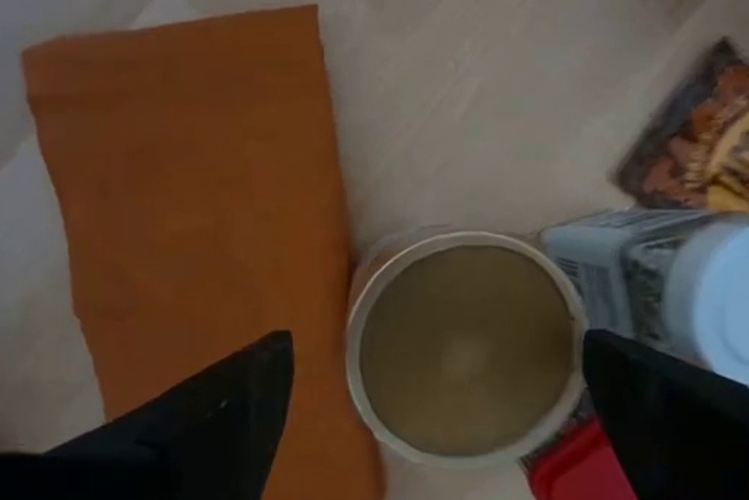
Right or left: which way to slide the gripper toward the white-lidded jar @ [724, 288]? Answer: Right
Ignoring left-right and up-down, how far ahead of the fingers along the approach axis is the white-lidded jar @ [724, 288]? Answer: 1.1 cm
